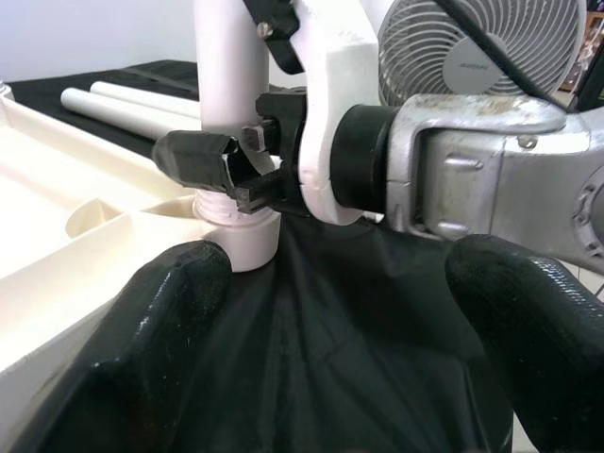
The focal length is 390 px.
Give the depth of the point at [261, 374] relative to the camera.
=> 8in
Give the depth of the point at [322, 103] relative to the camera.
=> 6in
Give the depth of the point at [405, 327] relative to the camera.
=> 9in
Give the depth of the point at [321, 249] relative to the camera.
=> 11in
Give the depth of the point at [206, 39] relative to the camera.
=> 7in
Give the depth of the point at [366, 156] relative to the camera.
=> 6in
